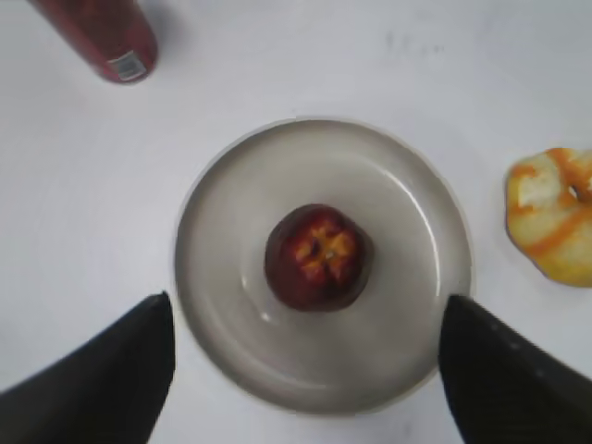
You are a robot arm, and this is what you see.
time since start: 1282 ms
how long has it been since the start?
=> it's been 1282 ms since the start.
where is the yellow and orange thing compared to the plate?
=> to the right of the plate
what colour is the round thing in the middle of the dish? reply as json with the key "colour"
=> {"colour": "dark red"}
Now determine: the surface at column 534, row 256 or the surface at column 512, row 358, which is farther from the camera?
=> The surface at column 534, row 256 is more distant.
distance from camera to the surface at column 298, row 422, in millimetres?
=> 340 millimeters.
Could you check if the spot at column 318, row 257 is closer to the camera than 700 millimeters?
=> Yes
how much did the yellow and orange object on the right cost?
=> i can't tell its price from a photo.
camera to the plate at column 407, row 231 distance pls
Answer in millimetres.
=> That's 340 millimeters.
